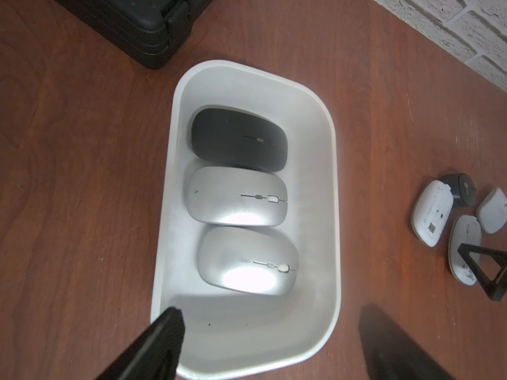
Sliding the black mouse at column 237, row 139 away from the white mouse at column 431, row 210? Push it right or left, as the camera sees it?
Left.

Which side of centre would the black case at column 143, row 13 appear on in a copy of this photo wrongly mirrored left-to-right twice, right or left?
Left.

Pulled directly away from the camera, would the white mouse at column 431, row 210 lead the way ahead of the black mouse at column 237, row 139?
Yes.

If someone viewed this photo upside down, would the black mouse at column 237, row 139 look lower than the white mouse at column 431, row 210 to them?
Yes.

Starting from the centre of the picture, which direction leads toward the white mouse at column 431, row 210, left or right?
Right.

